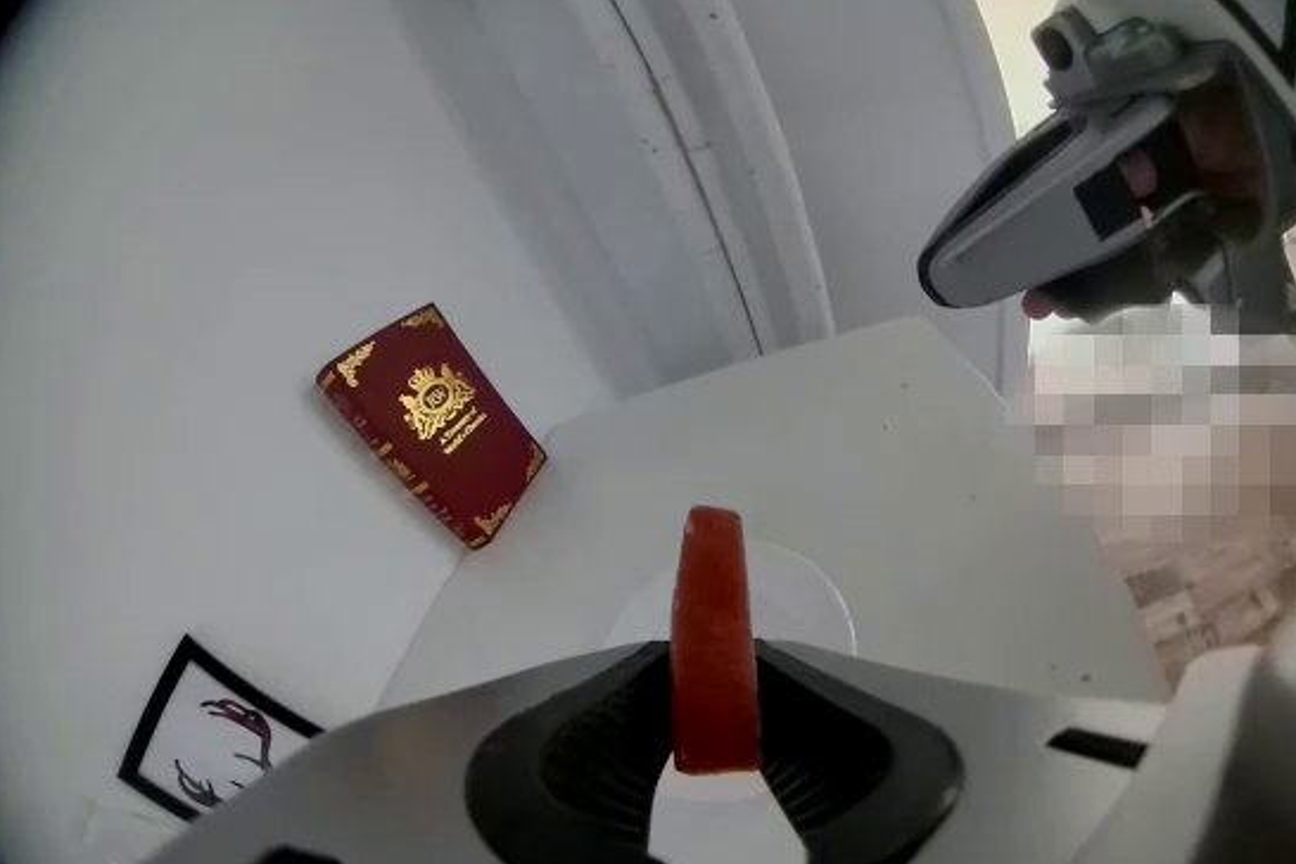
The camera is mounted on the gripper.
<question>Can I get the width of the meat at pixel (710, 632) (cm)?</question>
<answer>about 2.0 centimeters</answer>
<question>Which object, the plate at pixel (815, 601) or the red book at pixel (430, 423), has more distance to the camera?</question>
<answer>the red book</answer>
